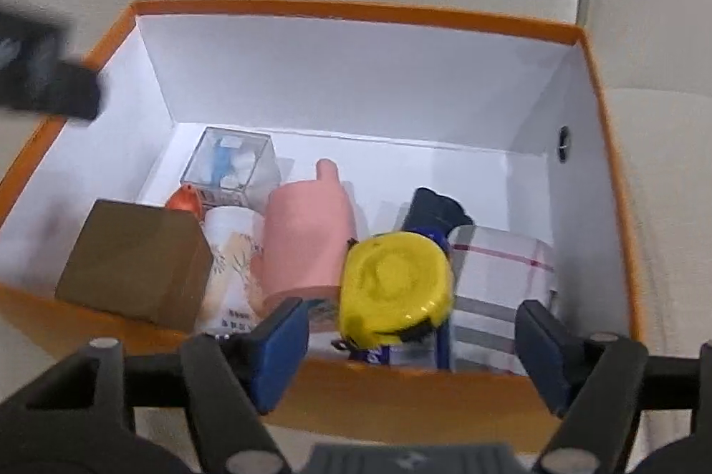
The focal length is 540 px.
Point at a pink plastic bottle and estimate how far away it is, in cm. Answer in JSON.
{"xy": [305, 238], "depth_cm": 27.0}
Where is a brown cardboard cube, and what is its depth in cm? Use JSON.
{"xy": [137, 266], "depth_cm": 21.2}
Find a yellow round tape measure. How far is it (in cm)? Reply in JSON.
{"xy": [396, 288], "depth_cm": 23.1}
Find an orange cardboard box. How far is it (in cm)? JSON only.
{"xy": [309, 388], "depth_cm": 19.0}
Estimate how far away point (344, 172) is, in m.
0.366
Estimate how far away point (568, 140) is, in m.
0.318
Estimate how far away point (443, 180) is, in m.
0.364
